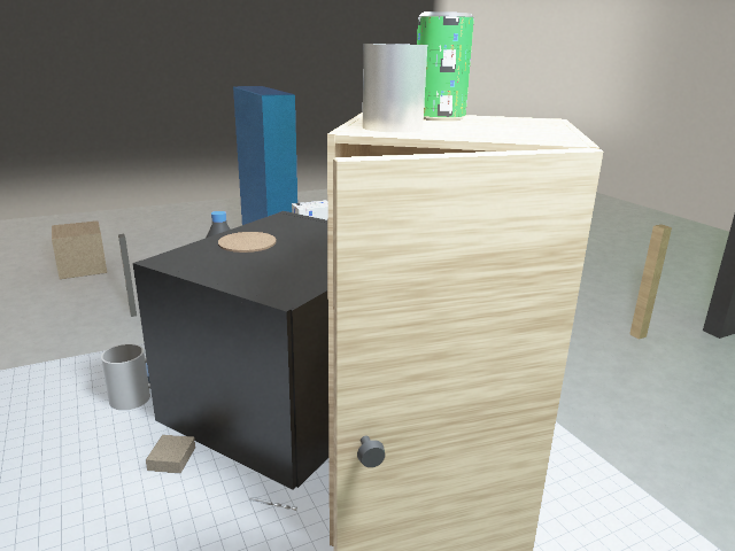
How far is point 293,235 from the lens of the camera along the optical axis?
1.081m

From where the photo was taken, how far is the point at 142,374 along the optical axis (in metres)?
1.081

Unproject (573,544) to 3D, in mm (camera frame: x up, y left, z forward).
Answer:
(-380, -291, 810)

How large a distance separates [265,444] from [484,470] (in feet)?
1.271

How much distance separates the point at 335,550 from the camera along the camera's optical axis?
2.059 ft

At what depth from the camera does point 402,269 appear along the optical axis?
0.517 metres

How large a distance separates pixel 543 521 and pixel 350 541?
1.201 feet

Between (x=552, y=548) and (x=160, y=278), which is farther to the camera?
(x=160, y=278)

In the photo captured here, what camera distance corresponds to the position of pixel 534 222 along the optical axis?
541 millimetres

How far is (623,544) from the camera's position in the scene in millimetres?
812

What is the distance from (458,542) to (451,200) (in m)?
0.419

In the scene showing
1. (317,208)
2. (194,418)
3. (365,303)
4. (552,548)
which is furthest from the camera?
(317,208)

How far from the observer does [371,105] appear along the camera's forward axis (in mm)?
608

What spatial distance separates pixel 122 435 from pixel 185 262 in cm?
33.8

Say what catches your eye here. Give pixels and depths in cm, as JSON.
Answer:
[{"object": "coaster", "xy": [247, 241], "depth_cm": 103.2}, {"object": "mug", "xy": [125, 377], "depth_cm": 105.4}, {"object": "box", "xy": [170, 454], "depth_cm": 93.3}, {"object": "can", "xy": [446, 63], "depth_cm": 67.5}]

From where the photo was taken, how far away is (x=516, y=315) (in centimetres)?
57.5

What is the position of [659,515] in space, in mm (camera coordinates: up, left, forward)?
(-362, -440, 863)

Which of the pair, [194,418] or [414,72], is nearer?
[414,72]
